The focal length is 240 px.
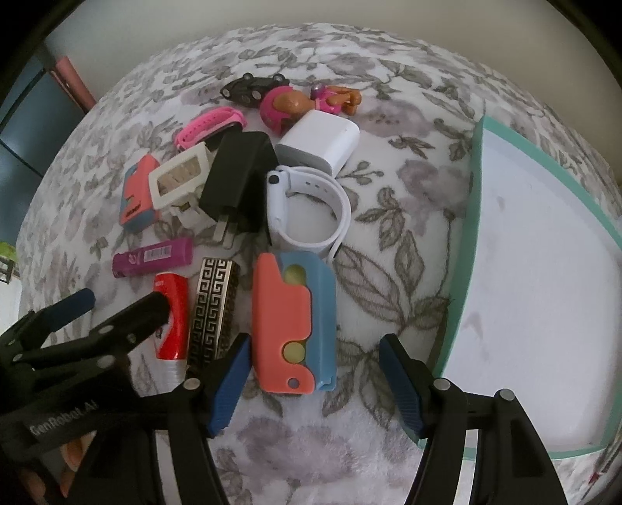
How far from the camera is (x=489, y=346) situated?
4.48 inches

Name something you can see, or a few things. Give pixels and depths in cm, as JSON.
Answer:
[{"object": "pink doll", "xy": [296, 102], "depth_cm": 13.7}, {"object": "gold bar", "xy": [213, 311], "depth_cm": 12.2}, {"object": "white watch", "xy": [311, 210], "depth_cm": 14.9}, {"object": "white charger", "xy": [319, 142], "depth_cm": 13.3}, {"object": "tray", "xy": [463, 272], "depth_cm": 11.2}]

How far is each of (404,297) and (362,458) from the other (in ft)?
0.327

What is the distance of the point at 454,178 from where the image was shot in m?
0.148

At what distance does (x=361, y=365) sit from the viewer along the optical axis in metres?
0.122

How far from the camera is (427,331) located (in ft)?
0.406

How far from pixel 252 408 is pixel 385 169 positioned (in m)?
0.178

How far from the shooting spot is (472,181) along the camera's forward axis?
0.130 meters

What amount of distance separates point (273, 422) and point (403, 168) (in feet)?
0.614

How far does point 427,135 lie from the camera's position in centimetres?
16.0

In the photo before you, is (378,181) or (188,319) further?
(378,181)

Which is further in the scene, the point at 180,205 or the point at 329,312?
the point at 180,205

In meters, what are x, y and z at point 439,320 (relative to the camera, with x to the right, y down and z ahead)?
(0.072, 0.027, 0.125)

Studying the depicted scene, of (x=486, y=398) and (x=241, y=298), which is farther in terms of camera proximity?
(x=241, y=298)

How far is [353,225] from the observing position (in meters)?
0.144

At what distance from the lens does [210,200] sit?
11.5cm

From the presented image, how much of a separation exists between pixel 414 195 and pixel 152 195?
18.6cm

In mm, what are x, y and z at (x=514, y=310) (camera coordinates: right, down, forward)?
(132, 25, 117)
